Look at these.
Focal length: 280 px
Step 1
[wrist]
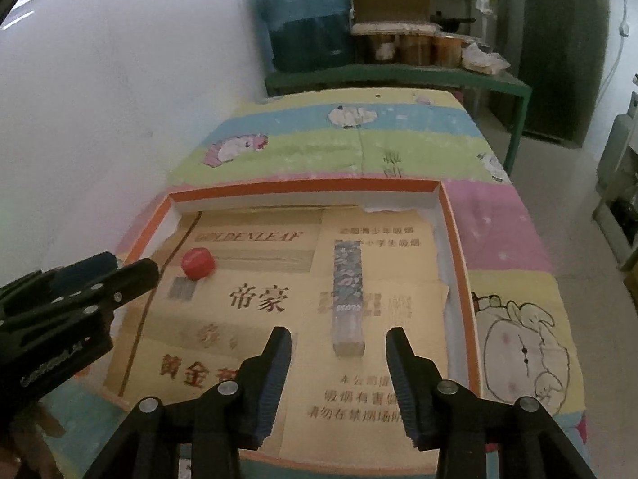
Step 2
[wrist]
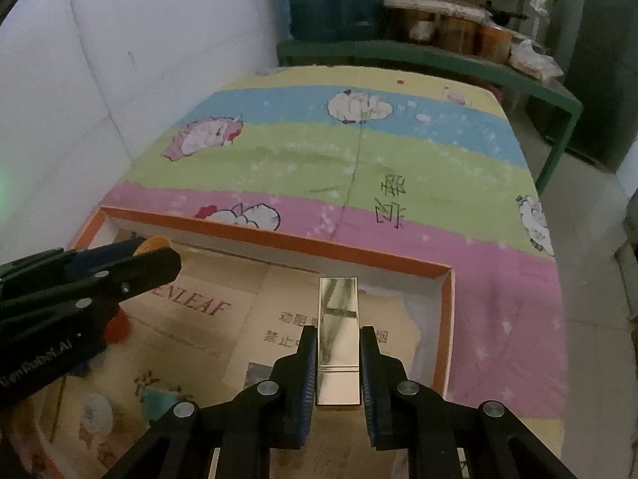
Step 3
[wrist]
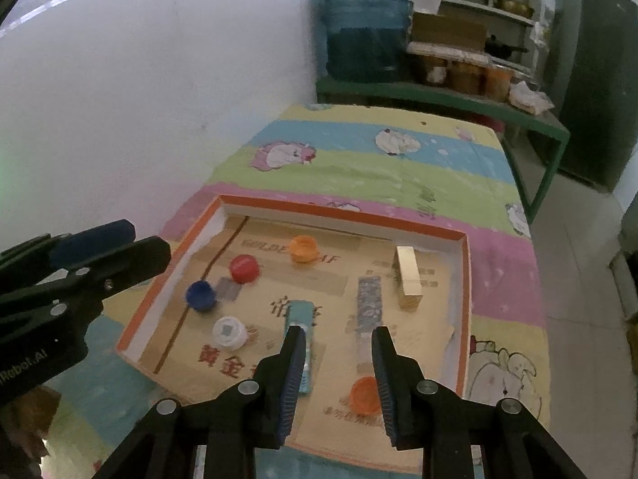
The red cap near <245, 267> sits 27 cm from the camera.
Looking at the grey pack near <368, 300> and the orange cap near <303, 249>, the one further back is the orange cap.
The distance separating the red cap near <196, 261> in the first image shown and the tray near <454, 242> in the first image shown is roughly 21 cm.
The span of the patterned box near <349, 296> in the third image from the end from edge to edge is 2 cm.
